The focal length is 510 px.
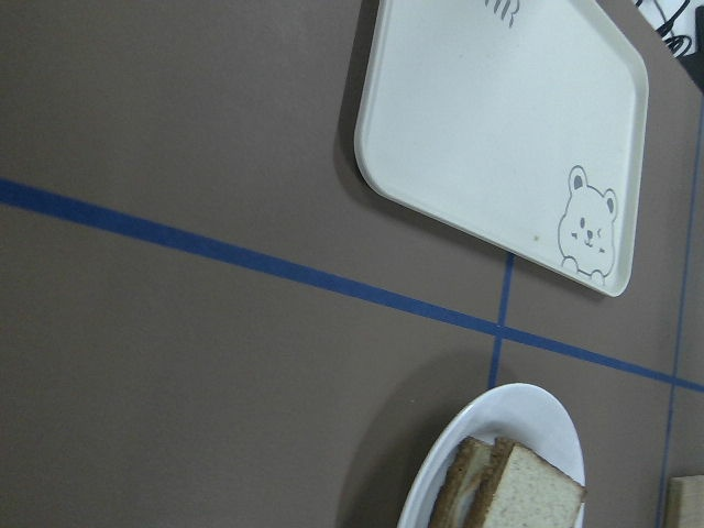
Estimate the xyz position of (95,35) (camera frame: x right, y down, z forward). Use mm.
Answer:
(-114, -103, 226)

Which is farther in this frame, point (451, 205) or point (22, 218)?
point (451, 205)

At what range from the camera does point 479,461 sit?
0.359 metres

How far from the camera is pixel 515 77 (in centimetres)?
42.9

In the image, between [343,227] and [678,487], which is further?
[678,487]

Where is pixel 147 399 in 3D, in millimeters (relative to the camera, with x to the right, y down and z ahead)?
(-96, 62, 239)

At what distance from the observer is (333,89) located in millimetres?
310

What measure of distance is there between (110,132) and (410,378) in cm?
23.6

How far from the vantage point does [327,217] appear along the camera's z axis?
12.03 inches

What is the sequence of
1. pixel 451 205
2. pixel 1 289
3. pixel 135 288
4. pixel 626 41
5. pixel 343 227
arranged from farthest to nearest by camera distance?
1. pixel 626 41
2. pixel 451 205
3. pixel 343 227
4. pixel 135 288
5. pixel 1 289

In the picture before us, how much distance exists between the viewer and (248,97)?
0.896 ft

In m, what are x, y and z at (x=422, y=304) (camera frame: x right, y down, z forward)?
(0.049, 0.026, 0.358)

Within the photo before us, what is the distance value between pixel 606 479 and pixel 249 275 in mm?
473

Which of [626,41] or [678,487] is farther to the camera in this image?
[678,487]

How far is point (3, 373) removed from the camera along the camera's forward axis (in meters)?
0.204

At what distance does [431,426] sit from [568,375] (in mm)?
193

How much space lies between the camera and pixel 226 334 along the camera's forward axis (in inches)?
10.41

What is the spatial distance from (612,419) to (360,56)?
0.462 metres

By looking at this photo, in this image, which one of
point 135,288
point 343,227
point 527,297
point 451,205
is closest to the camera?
point 135,288

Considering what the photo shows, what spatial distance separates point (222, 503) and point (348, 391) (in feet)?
0.310

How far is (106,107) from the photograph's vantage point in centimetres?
22.9

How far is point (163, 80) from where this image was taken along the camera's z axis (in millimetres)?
245

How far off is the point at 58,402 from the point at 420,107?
0.912 feet
